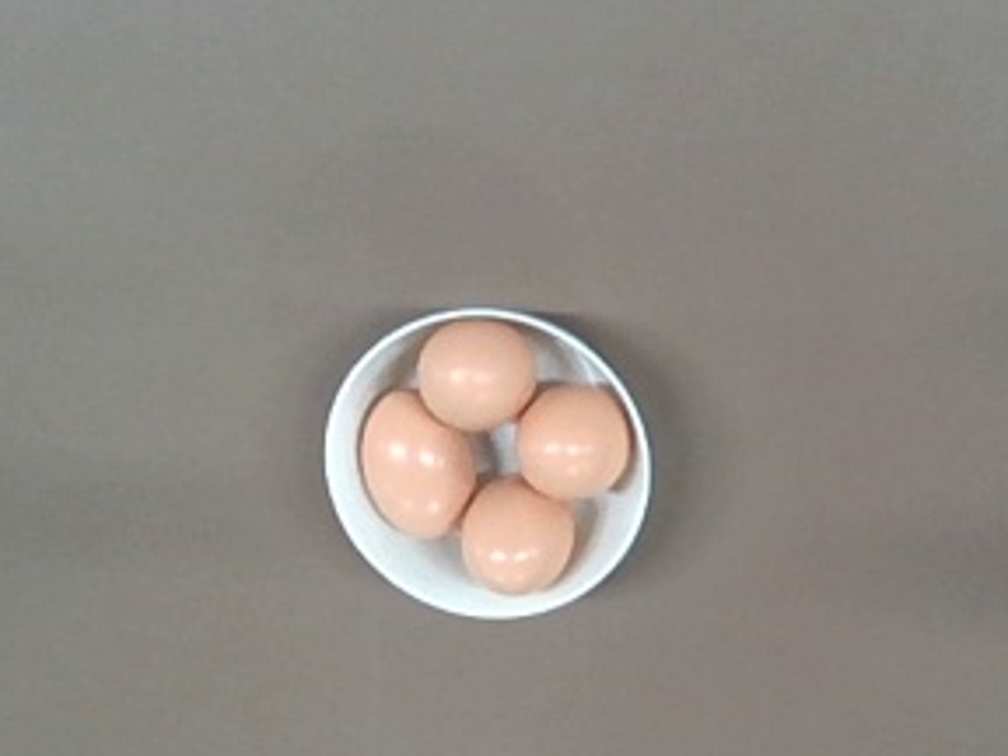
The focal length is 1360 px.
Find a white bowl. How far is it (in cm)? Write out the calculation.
Pixel: (428, 568)
Edges: (327, 463), (649, 463)
Span in the image = 649 − 327 = 322 px
True span ≈ 11.9 cm
Depth = focal length × true span / span in the image = 1360 × 11.9 / 322 = 50.3 cm
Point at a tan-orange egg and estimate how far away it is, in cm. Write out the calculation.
Pixel: (519, 533)
Edges: (467, 514), (566, 568)
Span in the image = √((566 − 467)² + (568 − 514)²) = 113 px
True span ≈ 4.1 cm
Depth = focal length × true span / span in the image = 1360 × 4.1 / 113 = 49.3 cm
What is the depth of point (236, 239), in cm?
51.6
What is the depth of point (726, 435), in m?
0.53
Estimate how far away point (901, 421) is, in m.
0.52
